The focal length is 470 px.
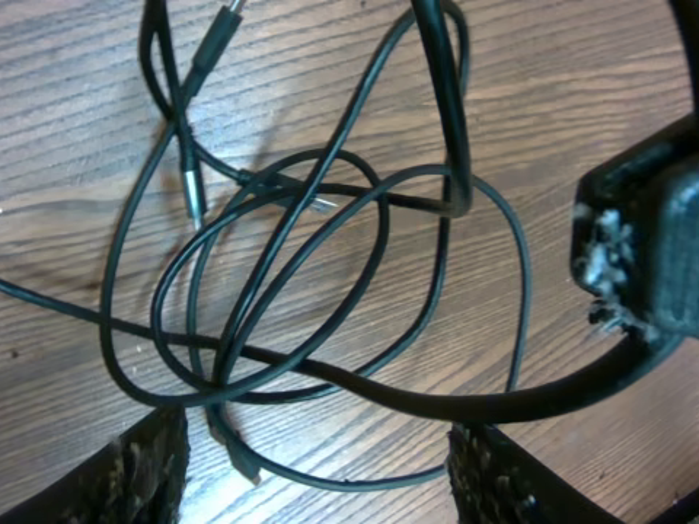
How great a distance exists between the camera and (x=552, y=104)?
329 mm

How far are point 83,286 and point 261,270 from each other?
85 millimetres

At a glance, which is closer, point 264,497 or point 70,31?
point 70,31

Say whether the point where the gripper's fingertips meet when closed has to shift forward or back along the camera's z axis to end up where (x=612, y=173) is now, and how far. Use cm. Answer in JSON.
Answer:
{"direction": "back", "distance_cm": 4.1}

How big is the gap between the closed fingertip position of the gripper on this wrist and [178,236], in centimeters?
16.7

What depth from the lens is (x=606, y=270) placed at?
53 millimetres

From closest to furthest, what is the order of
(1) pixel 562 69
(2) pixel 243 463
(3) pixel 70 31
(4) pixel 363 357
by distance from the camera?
(3) pixel 70 31, (2) pixel 243 463, (4) pixel 363 357, (1) pixel 562 69

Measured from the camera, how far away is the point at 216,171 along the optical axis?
239mm

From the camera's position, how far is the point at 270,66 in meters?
0.247

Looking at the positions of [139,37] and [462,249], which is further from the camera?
[462,249]

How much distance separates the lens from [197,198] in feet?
0.768

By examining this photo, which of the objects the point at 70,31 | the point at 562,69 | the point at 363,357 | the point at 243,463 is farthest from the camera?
the point at 562,69

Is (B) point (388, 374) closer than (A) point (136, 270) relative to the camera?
No

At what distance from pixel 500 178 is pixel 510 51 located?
0.082m

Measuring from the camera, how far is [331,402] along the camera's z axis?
275 millimetres

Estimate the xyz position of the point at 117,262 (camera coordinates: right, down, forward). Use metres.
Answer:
(-0.111, 0.000, 0.220)

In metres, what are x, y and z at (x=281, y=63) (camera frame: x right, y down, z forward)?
(-0.036, -0.106, 0.250)

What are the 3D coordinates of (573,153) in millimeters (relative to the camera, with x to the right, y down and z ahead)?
(157, -76, 340)

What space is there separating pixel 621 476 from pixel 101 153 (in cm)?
43.6

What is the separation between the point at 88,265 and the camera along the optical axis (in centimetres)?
21.7

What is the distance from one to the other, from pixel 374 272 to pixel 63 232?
16.3 centimetres

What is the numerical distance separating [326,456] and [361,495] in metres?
0.037

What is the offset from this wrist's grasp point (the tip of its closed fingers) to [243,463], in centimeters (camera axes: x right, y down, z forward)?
(-5.2, 7.6, 16.0)

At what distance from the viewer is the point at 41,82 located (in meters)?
0.204

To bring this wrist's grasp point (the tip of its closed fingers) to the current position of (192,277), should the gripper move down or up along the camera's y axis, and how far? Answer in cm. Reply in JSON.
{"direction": "up", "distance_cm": 2.6}

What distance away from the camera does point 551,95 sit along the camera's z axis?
32.8 cm

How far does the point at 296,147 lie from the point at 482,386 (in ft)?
0.650
